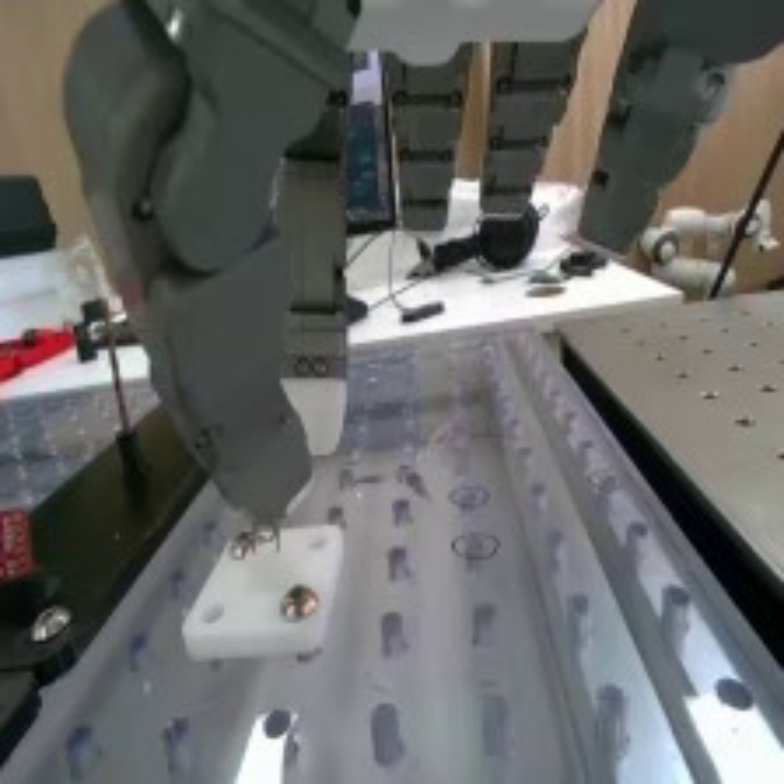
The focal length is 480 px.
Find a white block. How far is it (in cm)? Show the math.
Position in the image: (253, 596)
Endpoints: (199, 596), (335, 589)
Apparent size = sqrt((335 - 199)^2 + (596 - 589)^2) = 136 px
Real size: about 4.0 cm
Distance from the camera = focal length * real size / apparent size = 480 * 4.0 / 136 = 14.1 cm
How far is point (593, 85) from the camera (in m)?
2.205
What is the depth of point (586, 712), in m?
0.102
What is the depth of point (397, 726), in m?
0.105
